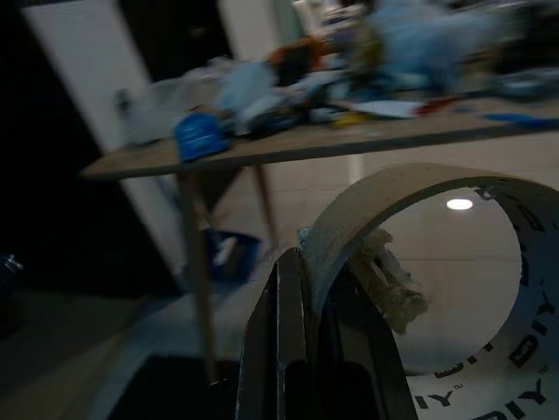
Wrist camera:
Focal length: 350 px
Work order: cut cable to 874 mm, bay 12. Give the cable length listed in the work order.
874 mm

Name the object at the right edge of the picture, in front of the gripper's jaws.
It is a roll of tape, seen from the side with printing on the inside of its core.

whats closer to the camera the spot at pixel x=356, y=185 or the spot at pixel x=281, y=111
the spot at pixel x=356, y=185

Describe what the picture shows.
In a dim room, a dark gripper is at a roll of tape in the foreground, with a cluttered wooden table and a pale tiled surface blurred behind it.

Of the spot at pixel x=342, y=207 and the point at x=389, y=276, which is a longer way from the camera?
the point at x=389, y=276

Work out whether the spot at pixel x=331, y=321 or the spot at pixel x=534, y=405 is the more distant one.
the spot at pixel x=534, y=405

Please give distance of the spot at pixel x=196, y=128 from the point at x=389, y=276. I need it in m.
0.508 m

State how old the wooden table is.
I can't tell the table's age from this photo.

